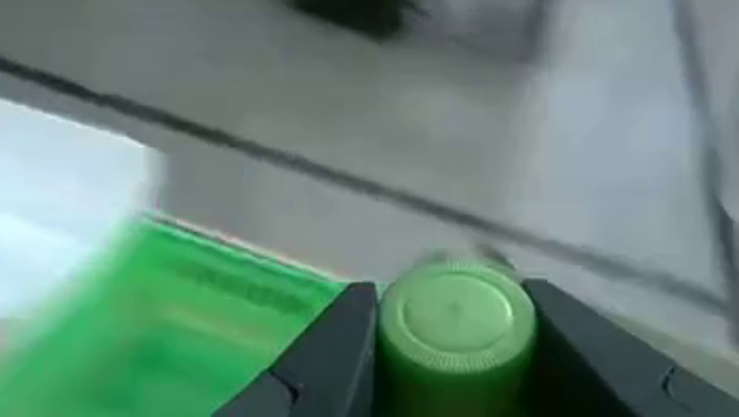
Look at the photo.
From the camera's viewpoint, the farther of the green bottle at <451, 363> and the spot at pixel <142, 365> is the spot at pixel <142, 365>.
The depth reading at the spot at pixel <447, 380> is 8.4 cm.
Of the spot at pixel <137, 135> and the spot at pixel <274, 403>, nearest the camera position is the spot at pixel <274, 403>.
